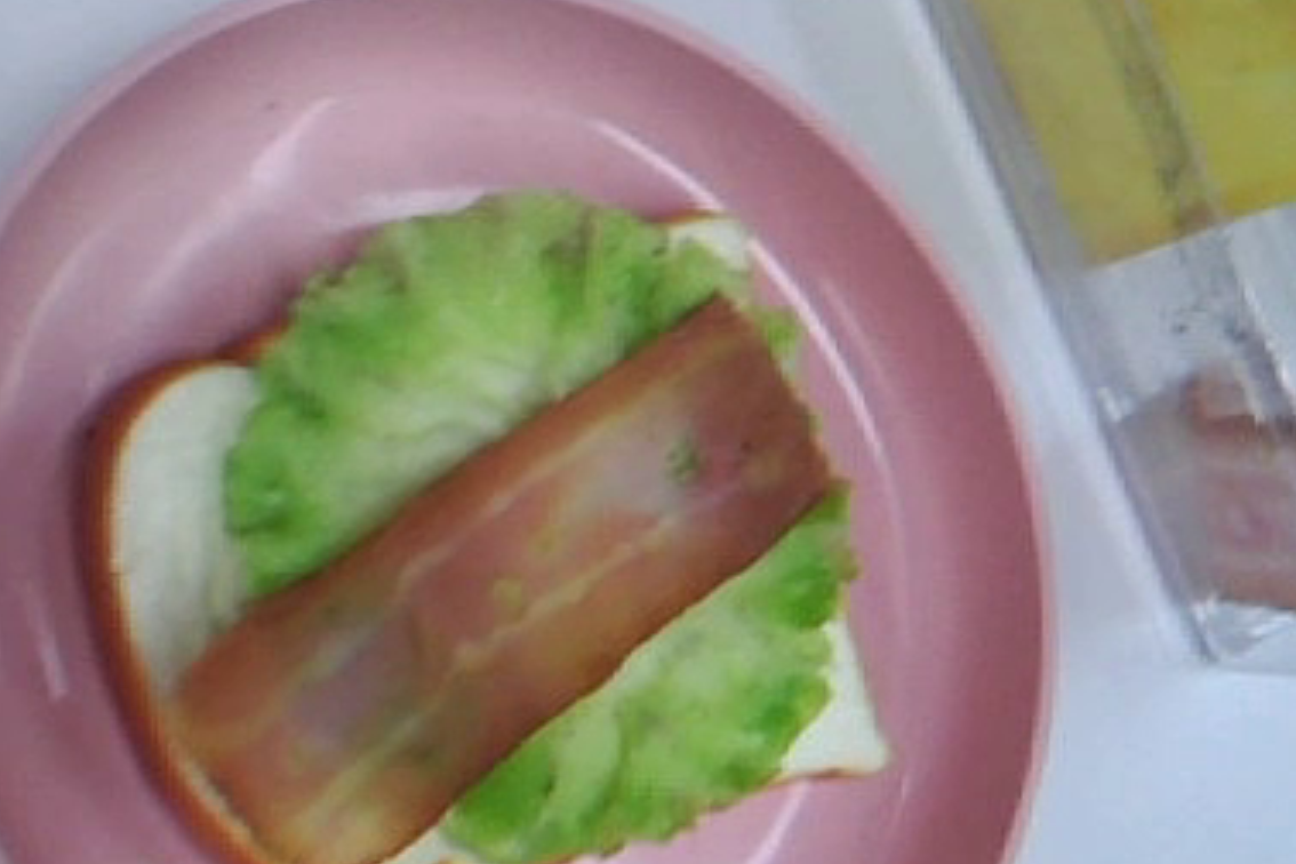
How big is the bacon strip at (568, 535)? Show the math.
True span ~ 12.2 cm
Edges: (230, 806), (776, 369)
Apparent span = sqrt((776 - 230)**2 + (806 - 369)**2) = 699 px
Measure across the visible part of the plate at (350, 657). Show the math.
True span ~ 19.6 cm
Edges: (5, 859), (955, 305)
Apparent span = sqrt((955 - 5)**2 + (859 - 305)**2) = 1100 px
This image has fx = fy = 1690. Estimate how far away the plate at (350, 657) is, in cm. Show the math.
Distance from the camera = focal length * true span / apparent span = 1690 * 19.6 / 1100 = 30.1 cm
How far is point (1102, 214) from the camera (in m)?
0.348
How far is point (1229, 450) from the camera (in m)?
0.345
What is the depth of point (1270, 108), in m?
0.304
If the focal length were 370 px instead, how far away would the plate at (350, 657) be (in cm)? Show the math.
Distance from the camera = focal length * true span / apparent span = 370 * 19.6 / 1100 = 6.6 cm
